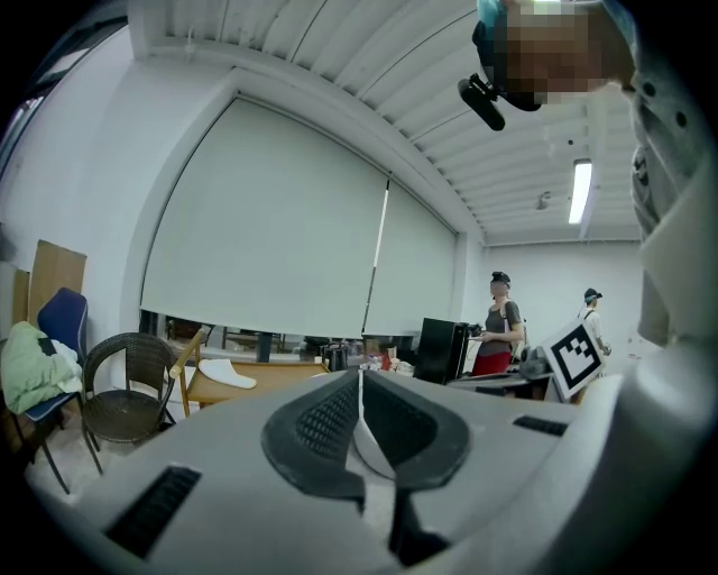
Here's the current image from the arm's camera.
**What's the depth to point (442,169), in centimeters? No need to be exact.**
192 centimeters

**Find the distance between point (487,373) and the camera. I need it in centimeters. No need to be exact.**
129 centimeters

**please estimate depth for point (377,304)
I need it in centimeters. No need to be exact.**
171 centimeters

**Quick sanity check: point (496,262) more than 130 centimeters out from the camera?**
yes

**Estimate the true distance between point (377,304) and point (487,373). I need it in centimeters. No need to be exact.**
129 centimeters

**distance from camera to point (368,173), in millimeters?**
1629 millimeters

